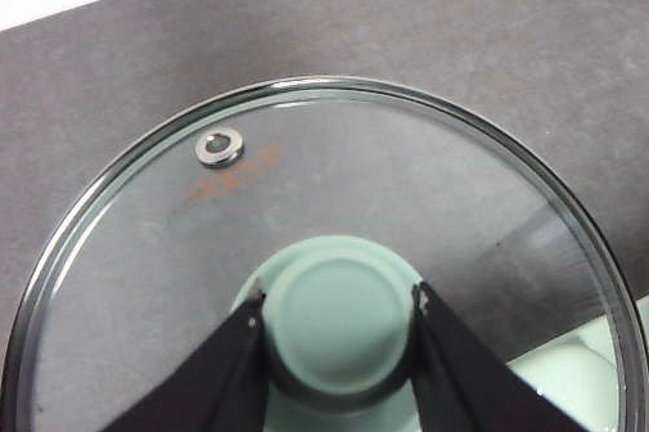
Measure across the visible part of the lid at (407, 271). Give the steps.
Actual size ≈ 15.4 cm
Endpoints: (35, 271), (618, 271)
Size in pixels = 618 - 35 = 583 px
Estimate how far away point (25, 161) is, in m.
0.417
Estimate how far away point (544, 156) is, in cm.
42.7
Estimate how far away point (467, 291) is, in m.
0.359
